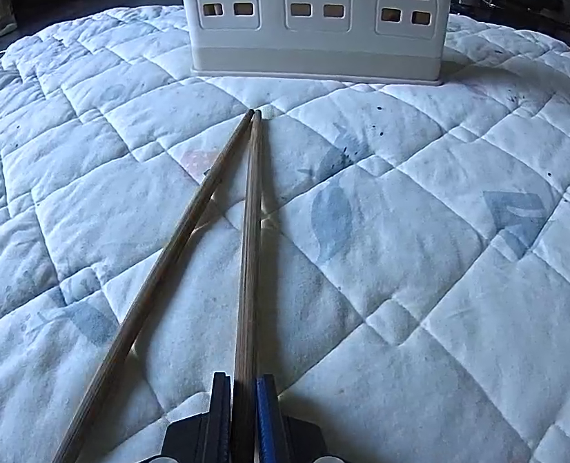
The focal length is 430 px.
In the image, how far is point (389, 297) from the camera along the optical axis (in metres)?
0.159

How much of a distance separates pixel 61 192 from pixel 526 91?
0.358 m

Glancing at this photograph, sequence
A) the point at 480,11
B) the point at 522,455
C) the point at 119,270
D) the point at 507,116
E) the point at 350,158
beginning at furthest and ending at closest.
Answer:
the point at 480,11 → the point at 507,116 → the point at 350,158 → the point at 119,270 → the point at 522,455

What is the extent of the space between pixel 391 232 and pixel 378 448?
9.6 centimetres

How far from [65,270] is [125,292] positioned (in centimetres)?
3.5

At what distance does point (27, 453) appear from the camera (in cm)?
10.7

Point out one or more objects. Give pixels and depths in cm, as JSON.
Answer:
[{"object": "white quilted cloth", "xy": [446, 260], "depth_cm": 17.3}]

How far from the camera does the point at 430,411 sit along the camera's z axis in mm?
125

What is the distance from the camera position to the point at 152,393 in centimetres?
12.8

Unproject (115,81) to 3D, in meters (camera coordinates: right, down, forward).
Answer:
(-0.133, -0.125, 0.312)

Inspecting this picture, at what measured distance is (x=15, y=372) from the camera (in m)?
0.129

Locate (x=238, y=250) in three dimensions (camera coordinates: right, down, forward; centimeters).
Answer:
(-1.9, 0.8, 17.4)

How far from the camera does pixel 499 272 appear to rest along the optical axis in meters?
0.168

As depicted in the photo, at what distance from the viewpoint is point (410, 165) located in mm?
222

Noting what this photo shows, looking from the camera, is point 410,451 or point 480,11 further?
point 480,11

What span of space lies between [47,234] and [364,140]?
6.99 inches

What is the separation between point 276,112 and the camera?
0.262 metres

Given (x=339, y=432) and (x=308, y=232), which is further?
(x=308, y=232)
